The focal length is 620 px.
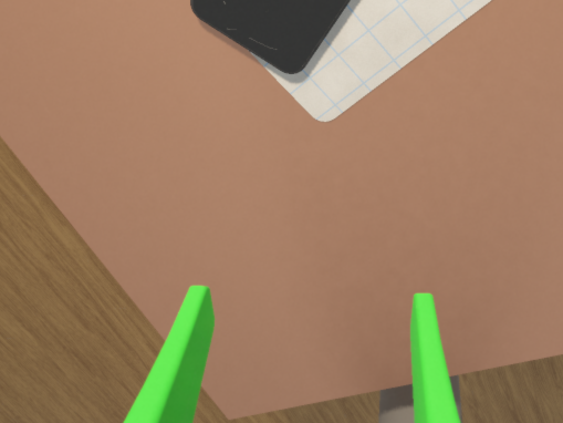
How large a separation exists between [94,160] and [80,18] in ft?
0.325

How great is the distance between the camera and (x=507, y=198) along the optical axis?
40.1cm

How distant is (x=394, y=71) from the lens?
362 mm

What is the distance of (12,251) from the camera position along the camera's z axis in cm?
142.4

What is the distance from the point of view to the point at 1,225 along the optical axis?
4.532 ft

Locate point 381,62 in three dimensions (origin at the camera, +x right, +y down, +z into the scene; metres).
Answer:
(0.059, -0.087, 0.360)

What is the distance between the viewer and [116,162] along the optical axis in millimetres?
436

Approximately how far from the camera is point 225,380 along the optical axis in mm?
560

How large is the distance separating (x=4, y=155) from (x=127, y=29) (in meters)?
0.995

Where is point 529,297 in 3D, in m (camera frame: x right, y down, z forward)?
(0.185, 0.064, 0.448)

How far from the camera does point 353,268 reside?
1.506 ft

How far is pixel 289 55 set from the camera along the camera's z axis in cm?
35.9

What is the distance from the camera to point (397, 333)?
1.615 feet

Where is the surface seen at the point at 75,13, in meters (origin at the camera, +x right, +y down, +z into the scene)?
(-0.119, -0.116, 0.377)
